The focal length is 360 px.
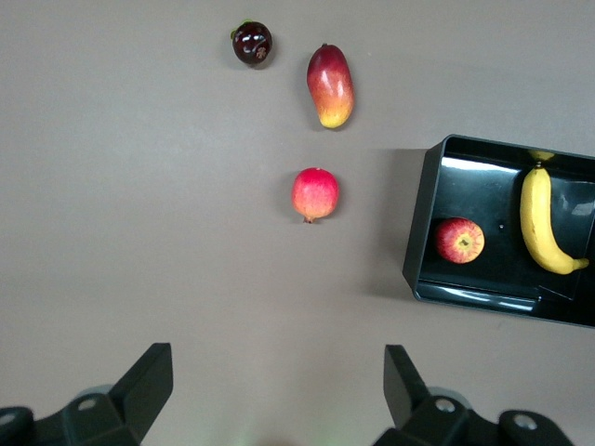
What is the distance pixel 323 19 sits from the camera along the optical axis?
0.577 meters

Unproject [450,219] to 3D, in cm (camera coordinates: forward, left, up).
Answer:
(56.7, -23.6, 1.1)

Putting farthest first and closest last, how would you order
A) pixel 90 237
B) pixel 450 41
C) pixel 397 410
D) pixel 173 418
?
pixel 173 418
pixel 90 237
pixel 450 41
pixel 397 410

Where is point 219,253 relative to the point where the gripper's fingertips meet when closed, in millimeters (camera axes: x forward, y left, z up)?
(463, 130, 17)

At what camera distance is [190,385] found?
662 mm

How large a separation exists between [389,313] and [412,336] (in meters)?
0.061

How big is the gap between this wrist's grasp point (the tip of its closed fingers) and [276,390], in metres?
0.550

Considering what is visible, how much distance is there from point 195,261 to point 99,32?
1.348 feet

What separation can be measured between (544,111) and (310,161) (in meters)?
0.391

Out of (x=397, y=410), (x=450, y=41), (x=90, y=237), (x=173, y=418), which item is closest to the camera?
(x=397, y=410)

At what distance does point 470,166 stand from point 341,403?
18.83 inches

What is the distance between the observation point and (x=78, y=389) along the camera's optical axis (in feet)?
2.192

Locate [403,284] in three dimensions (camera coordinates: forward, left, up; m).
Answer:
(0.628, -0.180, -0.101)

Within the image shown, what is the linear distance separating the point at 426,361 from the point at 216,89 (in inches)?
23.55

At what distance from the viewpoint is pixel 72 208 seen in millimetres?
623

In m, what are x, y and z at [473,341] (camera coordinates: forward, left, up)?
(0.638, -0.309, -0.204)

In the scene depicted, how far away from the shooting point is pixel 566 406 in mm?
651

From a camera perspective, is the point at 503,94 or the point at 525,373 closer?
the point at 503,94

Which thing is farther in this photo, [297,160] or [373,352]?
[373,352]

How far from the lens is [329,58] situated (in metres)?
0.531

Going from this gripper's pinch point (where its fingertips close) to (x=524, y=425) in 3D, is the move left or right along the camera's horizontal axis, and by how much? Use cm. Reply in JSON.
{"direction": "right", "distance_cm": 6.9}

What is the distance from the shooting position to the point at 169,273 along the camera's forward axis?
0.634m

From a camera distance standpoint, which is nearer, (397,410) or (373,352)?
(397,410)

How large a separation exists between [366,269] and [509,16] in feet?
1.535

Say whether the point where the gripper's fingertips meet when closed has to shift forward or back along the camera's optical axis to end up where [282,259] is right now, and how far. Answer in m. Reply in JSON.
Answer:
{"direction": "forward", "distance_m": 0.462}

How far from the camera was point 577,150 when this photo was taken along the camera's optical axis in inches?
23.33

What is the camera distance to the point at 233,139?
60.3 centimetres
